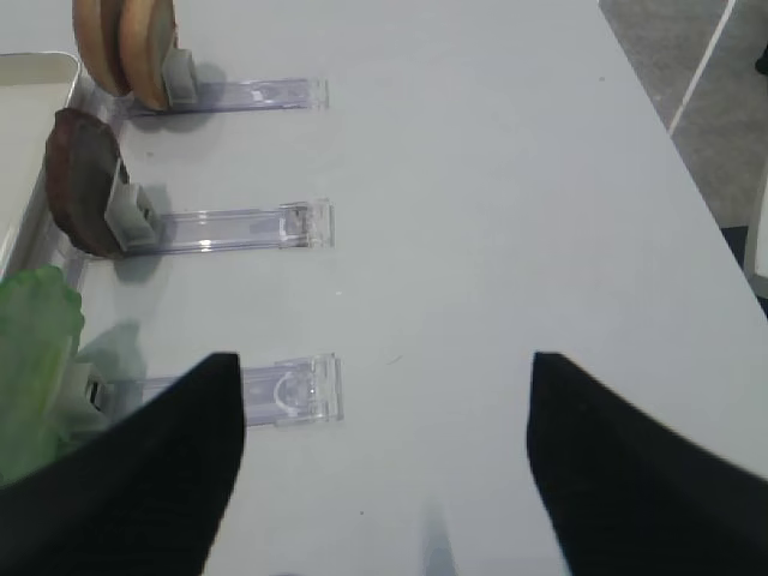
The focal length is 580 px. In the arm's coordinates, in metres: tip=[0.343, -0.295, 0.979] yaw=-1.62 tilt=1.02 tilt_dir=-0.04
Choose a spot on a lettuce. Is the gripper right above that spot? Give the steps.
Lettuce: at (36, 361)
Spot straight below the gripper: (390, 574)
Offset right in the image: about -0.169 m
Offset up in the image: about 0.082 m
Image right, in the arm's axes = (cos(yaw), sin(yaw)) = (cos(-1.62), sin(-1.62)) = (-0.049, -0.999)
Image up, in the arm's axes = (-sin(yaw), cos(yaw)) = (0.999, -0.049)
Move = offset right * image right + offset up * image up = -0.169 * (-0.049, -0.999) + 0.082 * (0.999, -0.049) = (0.090, 0.165) m
Goal = tip + move = (0.343, -0.295) + (0.090, 0.165) = (0.433, -0.130) m
Length of the move = sqrt(0.090^2 + 0.165^2) = 0.188 m
Lined up (within 0.02 m)? 0.188 >= 0.02, so no
